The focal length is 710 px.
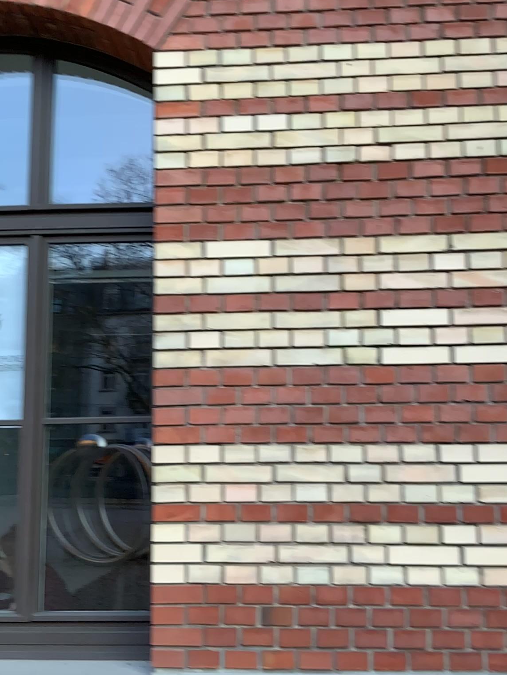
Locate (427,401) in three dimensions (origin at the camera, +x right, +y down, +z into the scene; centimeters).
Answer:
(63, 23, 256)

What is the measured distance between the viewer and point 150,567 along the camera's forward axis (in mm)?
2537

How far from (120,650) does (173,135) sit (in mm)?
1993

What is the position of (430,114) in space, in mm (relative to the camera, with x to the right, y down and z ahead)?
(678, -854, 2720)

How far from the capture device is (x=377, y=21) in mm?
2797

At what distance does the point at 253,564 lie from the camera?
8.23ft

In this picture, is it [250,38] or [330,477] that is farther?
[250,38]

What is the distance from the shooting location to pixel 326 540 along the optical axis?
2.50 m

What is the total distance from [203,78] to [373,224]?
89 centimetres

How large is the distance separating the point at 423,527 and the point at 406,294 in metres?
0.85

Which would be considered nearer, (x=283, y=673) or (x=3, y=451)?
(x=283, y=673)

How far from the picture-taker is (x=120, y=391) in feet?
9.56

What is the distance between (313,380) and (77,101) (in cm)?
253

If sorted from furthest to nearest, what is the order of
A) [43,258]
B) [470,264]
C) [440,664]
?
1. [43,258]
2. [470,264]
3. [440,664]

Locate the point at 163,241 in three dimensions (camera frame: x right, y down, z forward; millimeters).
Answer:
(-341, -366, 2719)

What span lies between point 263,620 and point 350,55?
2.16 m

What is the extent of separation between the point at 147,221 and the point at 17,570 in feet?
4.97

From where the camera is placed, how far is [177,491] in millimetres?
2570

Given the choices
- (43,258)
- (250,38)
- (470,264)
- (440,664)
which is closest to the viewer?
(440,664)

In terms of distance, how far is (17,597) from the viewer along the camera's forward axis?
2.80m

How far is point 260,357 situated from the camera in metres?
2.63

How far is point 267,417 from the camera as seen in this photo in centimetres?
259

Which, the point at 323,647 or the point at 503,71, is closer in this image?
the point at 323,647
